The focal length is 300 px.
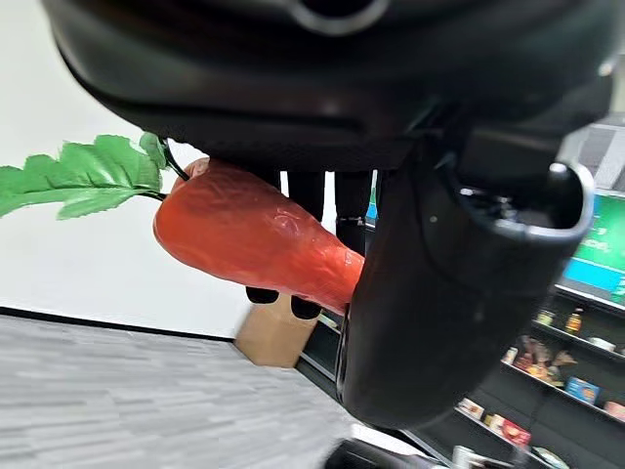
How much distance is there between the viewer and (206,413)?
1.48 m

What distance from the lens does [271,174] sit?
0.327ft

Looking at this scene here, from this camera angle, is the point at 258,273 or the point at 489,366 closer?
the point at 489,366

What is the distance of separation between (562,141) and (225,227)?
0.270ft

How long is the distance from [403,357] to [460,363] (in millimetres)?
12

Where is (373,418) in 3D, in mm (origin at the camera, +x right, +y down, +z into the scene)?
(12, 47, 81)

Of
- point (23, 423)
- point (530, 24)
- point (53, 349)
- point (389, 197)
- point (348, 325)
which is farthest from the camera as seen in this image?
point (53, 349)

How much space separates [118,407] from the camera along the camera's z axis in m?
1.23

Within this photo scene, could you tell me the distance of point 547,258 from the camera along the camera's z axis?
0.05m

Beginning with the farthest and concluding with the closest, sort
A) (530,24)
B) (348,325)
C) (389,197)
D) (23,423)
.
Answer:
1. (23,423)
2. (348,325)
3. (389,197)
4. (530,24)

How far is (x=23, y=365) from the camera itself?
1158 millimetres

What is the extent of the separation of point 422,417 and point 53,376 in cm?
167.7

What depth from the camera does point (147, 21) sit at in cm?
4.2

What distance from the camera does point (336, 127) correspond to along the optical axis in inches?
2.22

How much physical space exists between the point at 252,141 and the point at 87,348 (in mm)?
1945

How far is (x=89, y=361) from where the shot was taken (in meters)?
1.40

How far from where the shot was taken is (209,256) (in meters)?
0.09

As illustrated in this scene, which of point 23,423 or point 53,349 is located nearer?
point 23,423

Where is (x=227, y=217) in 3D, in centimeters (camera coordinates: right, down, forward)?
(-3.1, -0.9, 8.9)

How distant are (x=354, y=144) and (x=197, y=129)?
34mm

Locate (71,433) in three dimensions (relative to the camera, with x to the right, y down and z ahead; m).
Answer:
(-0.881, 0.633, 0.993)

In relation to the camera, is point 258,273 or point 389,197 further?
point 258,273

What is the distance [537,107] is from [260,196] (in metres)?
0.07
